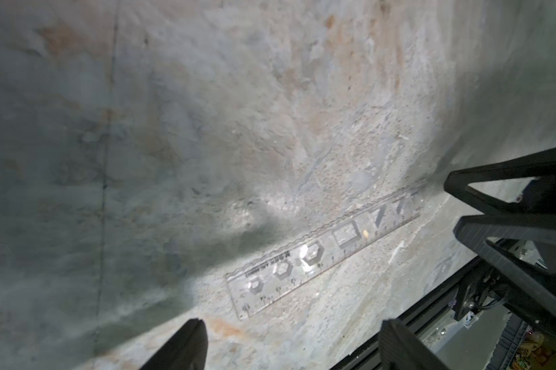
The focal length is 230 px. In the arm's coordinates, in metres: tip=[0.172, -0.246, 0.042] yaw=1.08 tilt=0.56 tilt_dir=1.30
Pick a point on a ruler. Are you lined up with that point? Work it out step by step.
Ruler: at (271, 276)
Spot straight below the gripper: (259, 281)
Offset right in the picture: about 0.007 m
Offset up in the picture: about 0.000 m
Picture right, in the arm's axes = (cos(yaw), sin(yaw)) = (cos(1.08), sin(1.08)) = (0.471, 0.882)
Picture up, in the arm's axes = (-sin(yaw), cos(yaw)) = (-0.882, 0.471)
Move = offset right * picture right + offset up * picture up = 0.007 * (0.471, 0.882) + 0.000 * (-0.882, 0.471) = (0.003, 0.006) m
New position = tip + move = (0.172, -0.246) + (0.003, 0.006) = (0.175, -0.240) m
Distance to move = sqrt(0.003^2 + 0.006^2) = 0.007 m
Lined up (within 0.02 m)? 0.007 < 0.02, so yes
